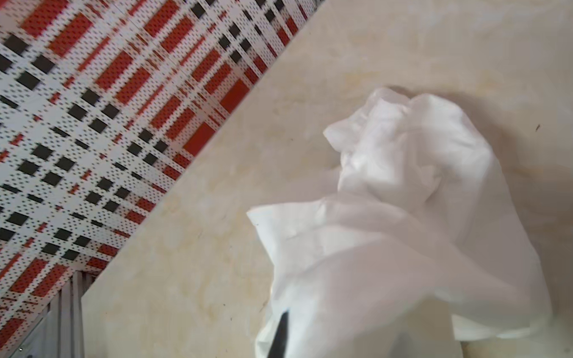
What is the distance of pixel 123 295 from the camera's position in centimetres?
46.5

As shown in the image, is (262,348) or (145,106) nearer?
(262,348)

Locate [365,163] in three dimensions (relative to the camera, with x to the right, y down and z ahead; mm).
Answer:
(67, -13, 233)

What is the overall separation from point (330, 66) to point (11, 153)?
510 millimetres

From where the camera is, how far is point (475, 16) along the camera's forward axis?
327 mm

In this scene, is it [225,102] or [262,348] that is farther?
[225,102]

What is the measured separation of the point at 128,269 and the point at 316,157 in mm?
363

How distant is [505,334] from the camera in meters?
0.18

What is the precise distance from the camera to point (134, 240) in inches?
20.70

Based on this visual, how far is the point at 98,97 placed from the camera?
0.49m

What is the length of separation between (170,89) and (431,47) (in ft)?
1.48

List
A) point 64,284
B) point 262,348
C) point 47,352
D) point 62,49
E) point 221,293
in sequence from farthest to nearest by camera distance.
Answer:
point 64,284 → point 47,352 → point 62,49 → point 221,293 → point 262,348

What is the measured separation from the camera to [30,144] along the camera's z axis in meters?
0.47

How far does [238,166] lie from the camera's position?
45.6 centimetres

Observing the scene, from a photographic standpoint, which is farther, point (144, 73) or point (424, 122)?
point (144, 73)

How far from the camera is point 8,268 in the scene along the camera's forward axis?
1.719 ft

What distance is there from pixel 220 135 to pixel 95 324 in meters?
0.34

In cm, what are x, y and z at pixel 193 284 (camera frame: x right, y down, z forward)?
(-12.0, 12.9, 38.6)

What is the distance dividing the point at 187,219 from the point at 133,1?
13.40 inches

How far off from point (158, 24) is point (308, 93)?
29.1 cm

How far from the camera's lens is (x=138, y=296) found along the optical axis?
1.443 ft

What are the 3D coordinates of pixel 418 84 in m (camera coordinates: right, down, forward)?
(0.160, -0.107, 0.330)

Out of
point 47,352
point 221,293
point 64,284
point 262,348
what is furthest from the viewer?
point 64,284
